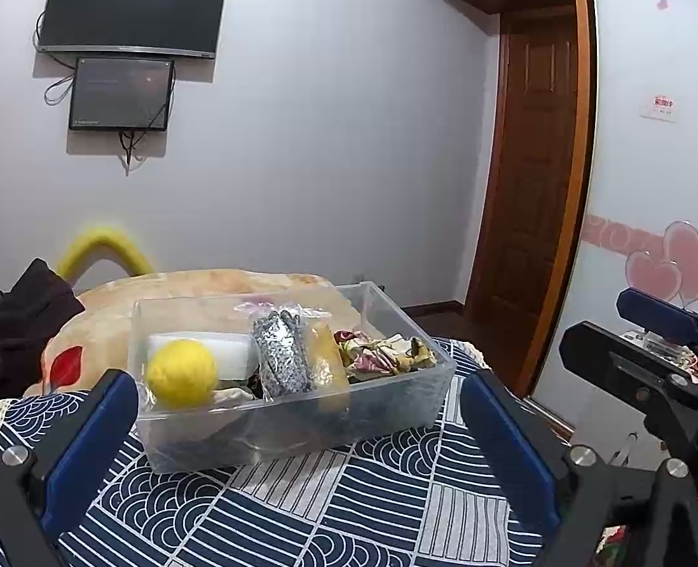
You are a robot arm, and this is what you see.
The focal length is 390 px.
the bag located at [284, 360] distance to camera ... 25.2 centimetres
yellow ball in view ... True
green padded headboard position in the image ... Not visible
